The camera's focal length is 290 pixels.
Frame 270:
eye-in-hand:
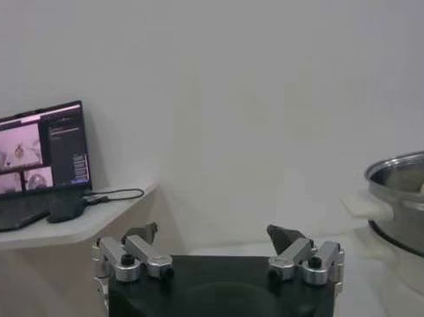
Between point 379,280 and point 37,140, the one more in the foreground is point 379,280.
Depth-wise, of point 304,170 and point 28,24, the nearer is point 304,170.
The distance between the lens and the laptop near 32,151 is 80.9cm.
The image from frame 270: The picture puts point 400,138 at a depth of 66.6cm.
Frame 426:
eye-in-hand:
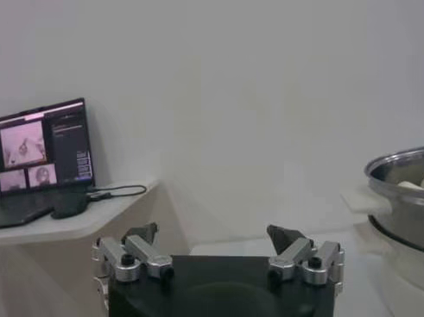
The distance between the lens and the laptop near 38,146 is 81.7cm.
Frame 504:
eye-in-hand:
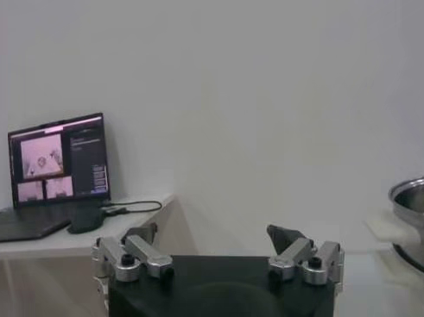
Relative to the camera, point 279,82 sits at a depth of 71.2cm.
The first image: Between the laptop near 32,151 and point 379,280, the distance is 90.5cm.
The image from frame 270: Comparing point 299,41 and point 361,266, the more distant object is point 299,41.
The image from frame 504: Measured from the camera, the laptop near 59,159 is 83.4cm away.
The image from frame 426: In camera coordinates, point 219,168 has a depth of 75.7cm.
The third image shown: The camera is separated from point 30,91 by 89.2cm.
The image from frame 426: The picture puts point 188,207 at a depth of 78.3cm.
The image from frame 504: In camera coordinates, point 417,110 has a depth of 64.6cm.
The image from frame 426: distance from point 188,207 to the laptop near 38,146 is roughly 48.0cm
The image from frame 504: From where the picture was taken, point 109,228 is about 53.6cm away.
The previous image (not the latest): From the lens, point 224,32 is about 72.2cm away.
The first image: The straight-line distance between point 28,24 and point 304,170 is 88.7cm.
